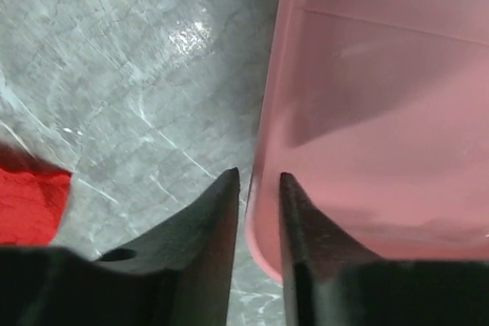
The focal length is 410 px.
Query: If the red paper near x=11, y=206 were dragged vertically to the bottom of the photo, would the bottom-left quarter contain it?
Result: yes
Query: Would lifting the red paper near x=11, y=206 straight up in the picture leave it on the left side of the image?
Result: yes
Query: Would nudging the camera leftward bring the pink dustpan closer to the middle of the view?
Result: no
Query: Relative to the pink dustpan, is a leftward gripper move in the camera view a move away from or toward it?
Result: away from
